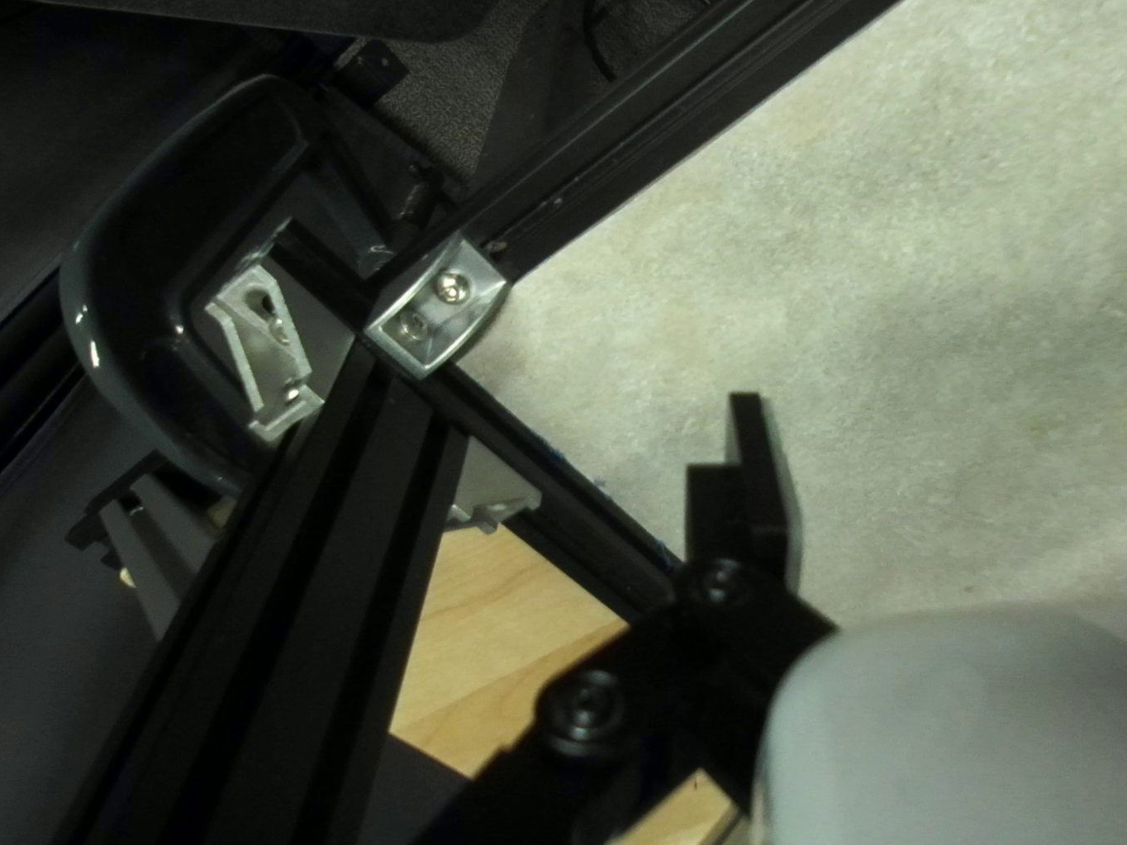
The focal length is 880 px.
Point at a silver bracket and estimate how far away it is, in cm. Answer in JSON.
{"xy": [438, 304], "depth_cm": 22.6}
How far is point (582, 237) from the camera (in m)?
0.223
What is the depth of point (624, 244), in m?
0.224
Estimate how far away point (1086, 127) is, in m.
0.207
